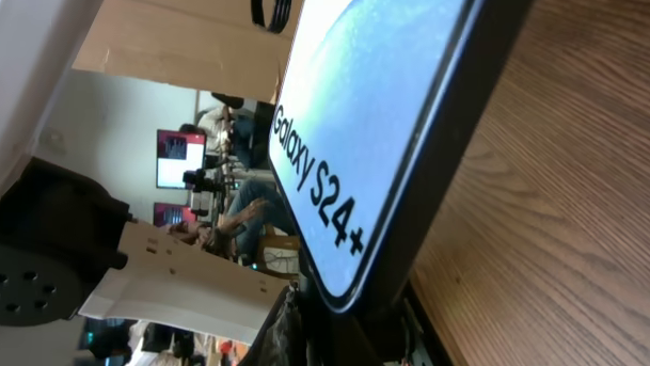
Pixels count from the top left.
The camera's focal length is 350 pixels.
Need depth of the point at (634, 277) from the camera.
232 mm

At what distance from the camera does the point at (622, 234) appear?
240 mm

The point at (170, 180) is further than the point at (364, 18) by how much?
2891 mm

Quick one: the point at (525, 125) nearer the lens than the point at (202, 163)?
yes

